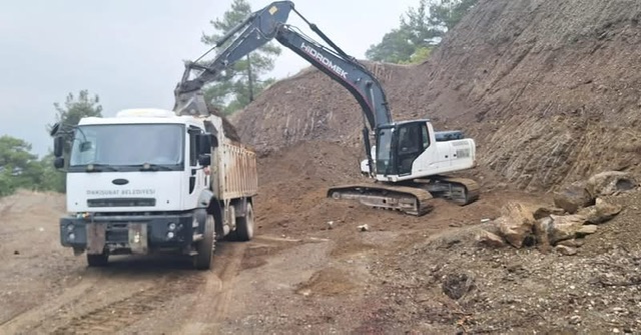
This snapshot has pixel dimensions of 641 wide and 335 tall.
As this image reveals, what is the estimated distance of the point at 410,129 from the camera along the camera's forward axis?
1753cm

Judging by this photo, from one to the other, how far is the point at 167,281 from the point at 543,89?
50.4 ft

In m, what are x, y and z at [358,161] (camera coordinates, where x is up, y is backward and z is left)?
(0.26, -26.95, -1.60)

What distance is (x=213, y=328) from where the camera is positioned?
23.6 feet

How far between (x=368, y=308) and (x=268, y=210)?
43.1ft

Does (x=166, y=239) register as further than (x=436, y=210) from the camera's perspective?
No

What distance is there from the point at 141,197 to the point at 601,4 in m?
18.0

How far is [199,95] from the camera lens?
14.8m

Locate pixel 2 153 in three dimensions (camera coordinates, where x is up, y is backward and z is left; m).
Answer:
(0.92, -41.41, 20.86)

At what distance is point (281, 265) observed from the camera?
11.1 meters

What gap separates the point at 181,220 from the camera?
394 inches

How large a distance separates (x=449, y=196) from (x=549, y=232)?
914cm

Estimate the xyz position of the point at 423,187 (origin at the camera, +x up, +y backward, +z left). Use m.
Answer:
(-0.57, -18.11, -2.95)

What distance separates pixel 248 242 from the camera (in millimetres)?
14711

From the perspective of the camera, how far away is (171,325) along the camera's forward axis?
24.3 feet

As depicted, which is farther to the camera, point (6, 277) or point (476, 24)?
point (476, 24)

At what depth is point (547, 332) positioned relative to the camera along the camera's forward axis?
6.24 metres

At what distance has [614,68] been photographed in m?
18.8

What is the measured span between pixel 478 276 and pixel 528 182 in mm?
10272

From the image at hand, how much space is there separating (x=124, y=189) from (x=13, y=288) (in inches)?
85.6

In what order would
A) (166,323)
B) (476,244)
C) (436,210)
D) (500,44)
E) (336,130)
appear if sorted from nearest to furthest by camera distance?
(166,323), (476,244), (436,210), (500,44), (336,130)

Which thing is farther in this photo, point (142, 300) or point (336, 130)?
point (336, 130)

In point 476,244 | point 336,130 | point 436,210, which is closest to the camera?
point 476,244
